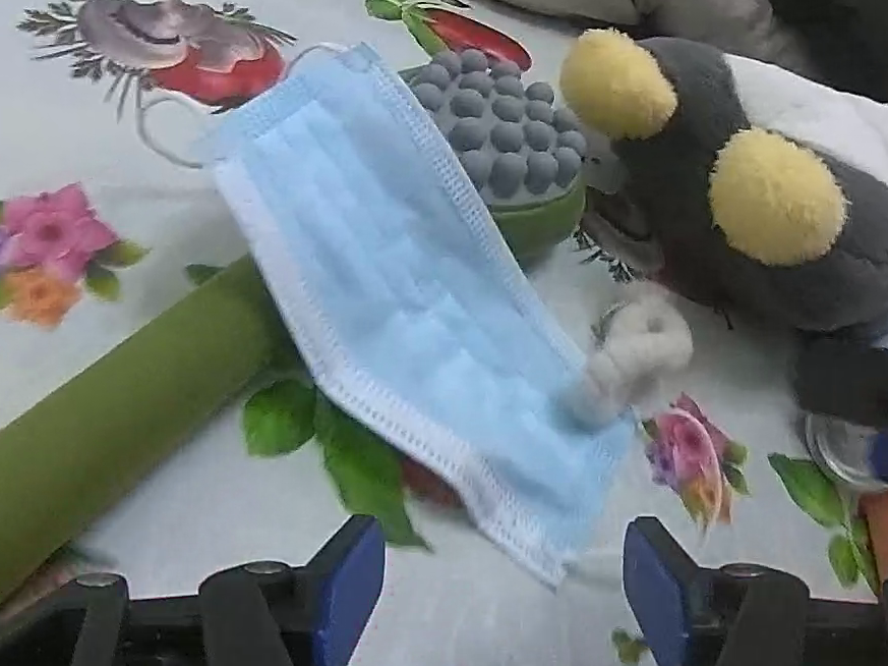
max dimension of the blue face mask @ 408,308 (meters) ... 0.181
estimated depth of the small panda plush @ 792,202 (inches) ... 11.0
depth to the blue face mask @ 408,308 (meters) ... 0.250
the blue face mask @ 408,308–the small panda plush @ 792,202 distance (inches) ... 6.0
